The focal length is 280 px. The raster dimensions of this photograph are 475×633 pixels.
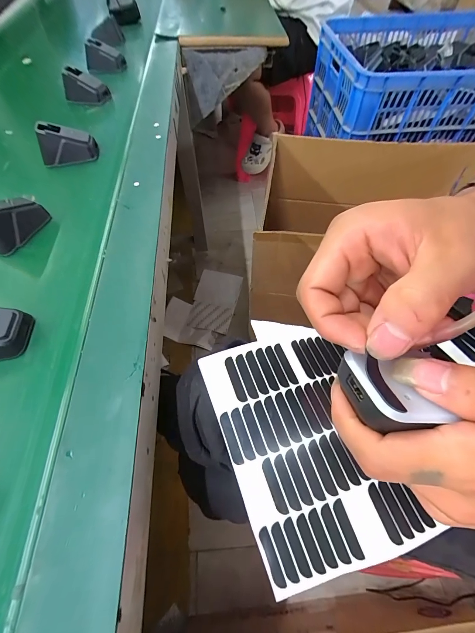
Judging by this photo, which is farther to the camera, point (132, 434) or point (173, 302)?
point (173, 302)

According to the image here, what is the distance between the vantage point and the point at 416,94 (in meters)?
0.614

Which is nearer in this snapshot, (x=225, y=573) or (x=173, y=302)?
(x=225, y=573)

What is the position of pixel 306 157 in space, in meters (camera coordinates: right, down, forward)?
(0.175, -0.408, 0.730)

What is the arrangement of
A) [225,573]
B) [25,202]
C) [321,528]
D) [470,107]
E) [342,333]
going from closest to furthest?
1. [342,333]
2. [321,528]
3. [25,202]
4. [470,107]
5. [225,573]

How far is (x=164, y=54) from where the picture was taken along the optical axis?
0.610 metres

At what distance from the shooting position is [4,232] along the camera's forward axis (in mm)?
290

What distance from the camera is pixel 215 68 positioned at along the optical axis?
696 millimetres

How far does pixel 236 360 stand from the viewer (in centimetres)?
23.5

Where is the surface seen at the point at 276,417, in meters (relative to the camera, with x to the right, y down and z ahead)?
(0.029, 0.077, 0.216)

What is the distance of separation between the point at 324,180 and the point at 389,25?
481mm

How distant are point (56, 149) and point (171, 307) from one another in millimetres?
737

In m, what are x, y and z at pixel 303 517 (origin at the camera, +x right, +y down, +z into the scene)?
(0.045, 0.137, 0.194)

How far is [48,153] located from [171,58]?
40.6cm

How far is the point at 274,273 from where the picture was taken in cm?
63.7

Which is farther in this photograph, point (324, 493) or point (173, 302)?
point (173, 302)

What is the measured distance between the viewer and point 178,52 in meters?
0.637

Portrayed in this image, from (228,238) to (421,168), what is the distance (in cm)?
84.2

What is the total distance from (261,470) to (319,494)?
4.2 cm

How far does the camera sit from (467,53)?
0.737m

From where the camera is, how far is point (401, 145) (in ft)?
2.233

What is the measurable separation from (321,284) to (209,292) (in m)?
1.020

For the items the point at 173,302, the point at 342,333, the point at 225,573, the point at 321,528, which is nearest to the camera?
the point at 342,333
